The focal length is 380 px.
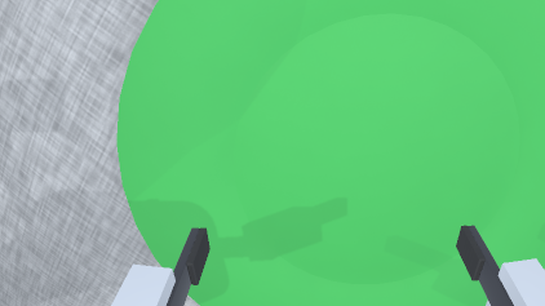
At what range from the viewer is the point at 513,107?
0.156 metres

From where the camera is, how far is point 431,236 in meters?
0.187

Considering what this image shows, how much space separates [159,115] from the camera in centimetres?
16.1

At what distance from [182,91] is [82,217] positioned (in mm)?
110

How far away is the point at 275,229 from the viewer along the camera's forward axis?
0.190m

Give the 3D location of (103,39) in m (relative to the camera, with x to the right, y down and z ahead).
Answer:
(-0.082, -0.053, 0.162)

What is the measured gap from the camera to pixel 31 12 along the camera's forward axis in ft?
0.519

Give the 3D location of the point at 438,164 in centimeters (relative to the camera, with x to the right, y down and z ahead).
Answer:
(8.1, 0.6, 17.0)

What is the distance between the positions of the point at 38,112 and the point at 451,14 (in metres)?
0.214

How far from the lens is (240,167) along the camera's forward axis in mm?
178

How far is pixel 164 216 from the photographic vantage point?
7.12 inches

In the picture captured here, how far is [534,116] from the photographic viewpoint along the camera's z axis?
0.154m

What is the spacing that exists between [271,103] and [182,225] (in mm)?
76

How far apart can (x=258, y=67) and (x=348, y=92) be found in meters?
0.040
